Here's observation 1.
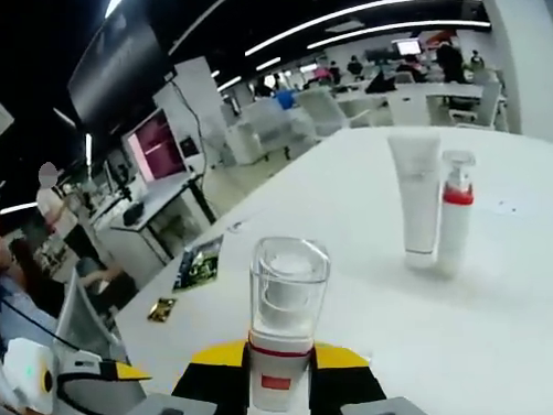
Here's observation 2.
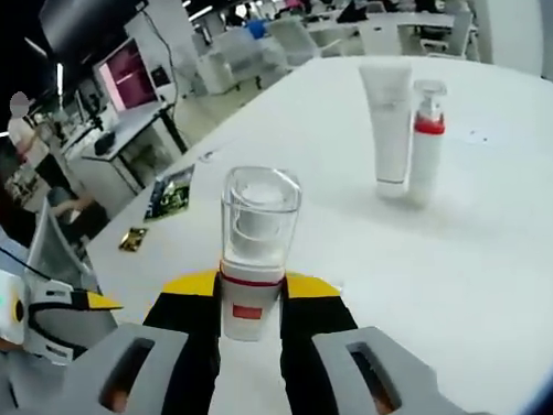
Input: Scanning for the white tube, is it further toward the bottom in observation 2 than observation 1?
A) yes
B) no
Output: B) no
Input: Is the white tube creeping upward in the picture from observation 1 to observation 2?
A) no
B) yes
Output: B) yes
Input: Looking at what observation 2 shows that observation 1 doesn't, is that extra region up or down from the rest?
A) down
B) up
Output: A) down
